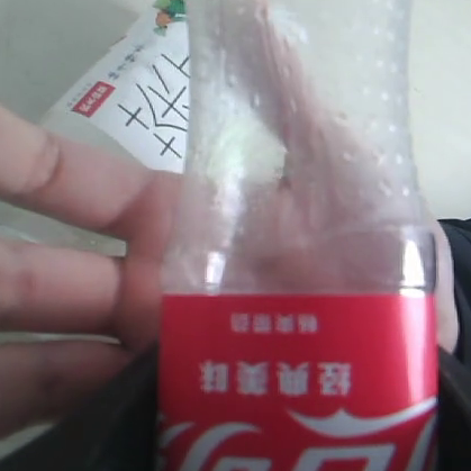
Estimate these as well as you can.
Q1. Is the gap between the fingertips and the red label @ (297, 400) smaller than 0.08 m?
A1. yes

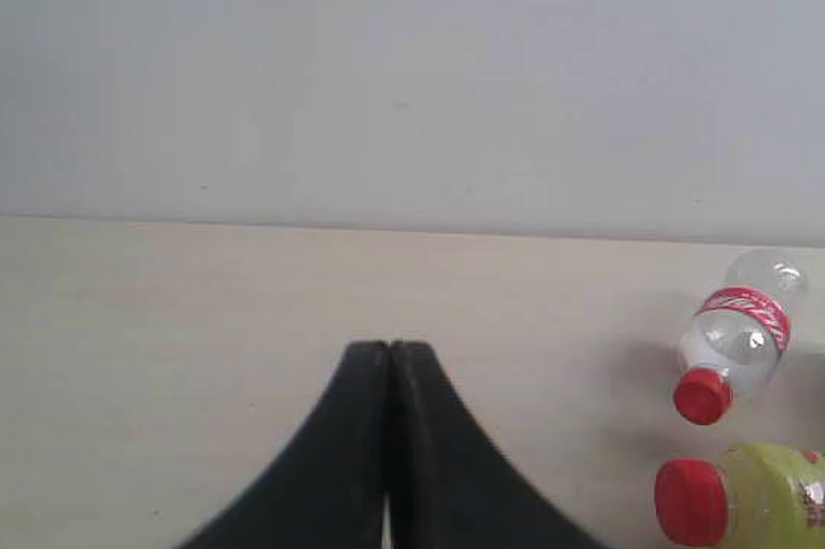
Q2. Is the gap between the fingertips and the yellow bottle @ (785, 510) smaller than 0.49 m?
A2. yes

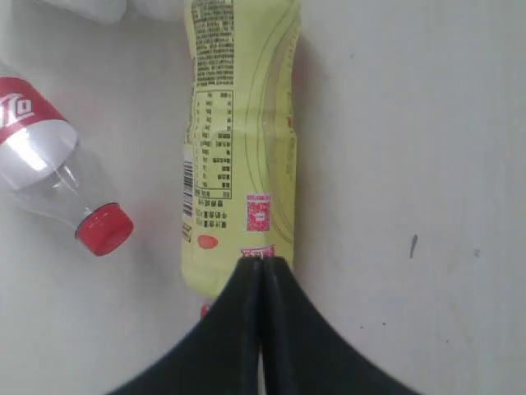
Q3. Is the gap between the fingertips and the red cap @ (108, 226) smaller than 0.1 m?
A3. no

